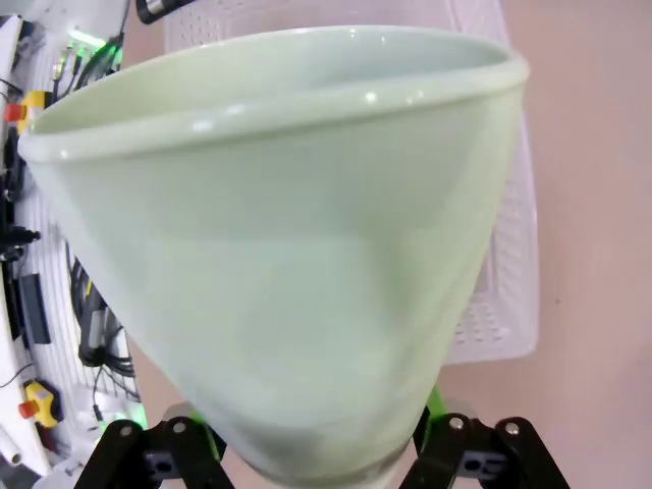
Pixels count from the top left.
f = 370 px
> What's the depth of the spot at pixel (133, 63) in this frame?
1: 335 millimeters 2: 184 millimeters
1
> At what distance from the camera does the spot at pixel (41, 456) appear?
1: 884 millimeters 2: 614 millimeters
2
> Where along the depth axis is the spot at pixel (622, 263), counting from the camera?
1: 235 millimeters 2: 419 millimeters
1
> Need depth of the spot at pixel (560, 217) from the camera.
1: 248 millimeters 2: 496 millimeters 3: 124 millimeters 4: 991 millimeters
1
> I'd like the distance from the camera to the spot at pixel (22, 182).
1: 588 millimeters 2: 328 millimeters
1
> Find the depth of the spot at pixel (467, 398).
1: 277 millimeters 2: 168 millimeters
1
